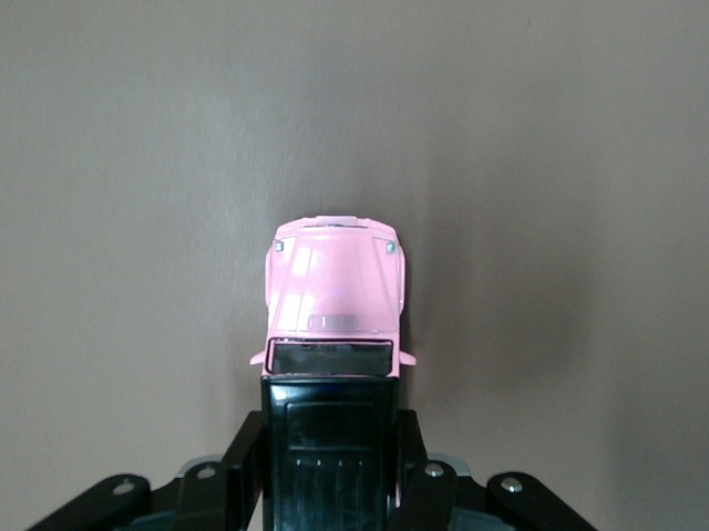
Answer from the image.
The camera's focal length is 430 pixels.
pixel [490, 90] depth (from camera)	0.175 m.
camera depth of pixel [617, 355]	0.183 m.
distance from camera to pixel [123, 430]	0.183 m.
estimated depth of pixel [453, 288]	0.180 m.
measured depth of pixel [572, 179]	0.177 m.
